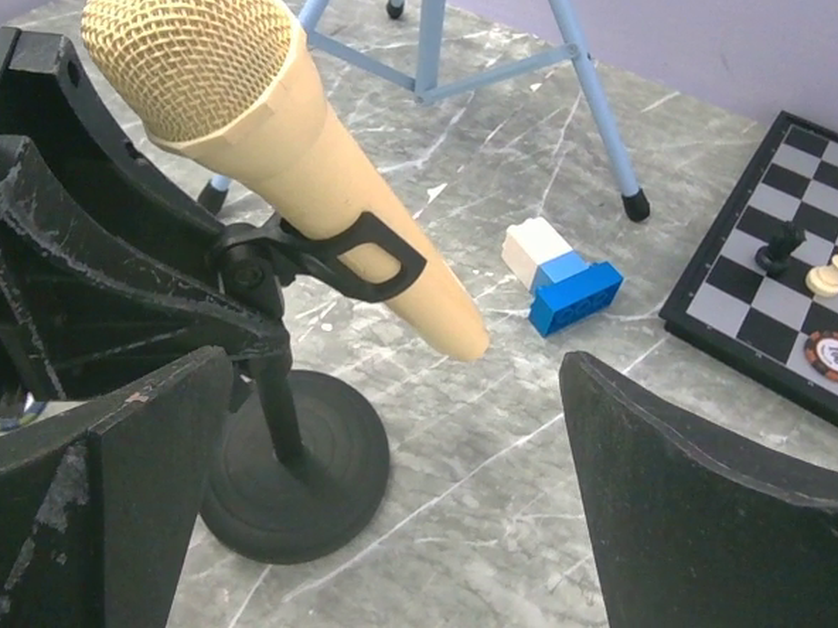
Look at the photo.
### Between the claim that the tan microphone seen at (x=272, y=135) is further left than the blue-and-white block seen at (x=559, y=282) and the claim that the blue-and-white block seen at (x=559, y=282) is further left than the tan microphone seen at (x=272, y=135), which is mistaken, the second claim or the first claim?
the second claim

### Would a small leftward step of the gripper, as seen by the wrist camera, shrink its side-to-side gap to the blue-and-white block seen at (x=559, y=282)?
no

### If one arm comes in from the left edge of the photo and another from the right, which arm is nearer to the tan microphone seen at (x=272, y=135), right or left?
left

